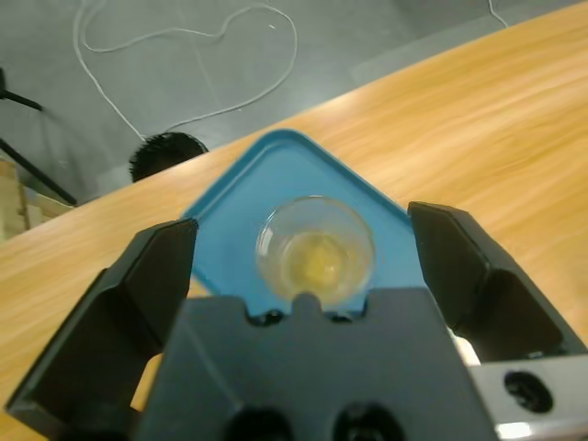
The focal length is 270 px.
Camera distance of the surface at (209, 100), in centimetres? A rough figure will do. About 119 cm.
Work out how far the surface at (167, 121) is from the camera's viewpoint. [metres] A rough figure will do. It's roughly 1.18 m from the lens.
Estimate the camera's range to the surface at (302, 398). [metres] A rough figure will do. About 0.04 m.
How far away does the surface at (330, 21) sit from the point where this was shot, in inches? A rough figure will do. 49 in from the camera.
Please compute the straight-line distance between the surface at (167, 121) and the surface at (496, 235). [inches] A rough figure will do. 51 in
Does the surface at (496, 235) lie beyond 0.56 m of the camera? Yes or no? no
